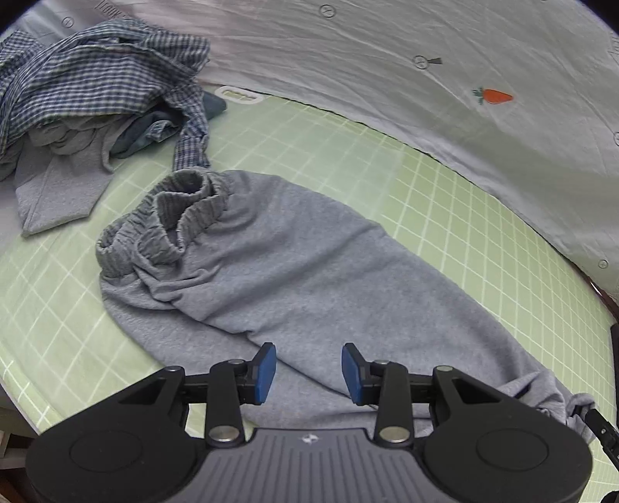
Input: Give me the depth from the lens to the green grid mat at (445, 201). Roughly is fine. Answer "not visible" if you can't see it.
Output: around 0.42 m
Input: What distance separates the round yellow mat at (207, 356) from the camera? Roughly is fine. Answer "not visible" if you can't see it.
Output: not visible
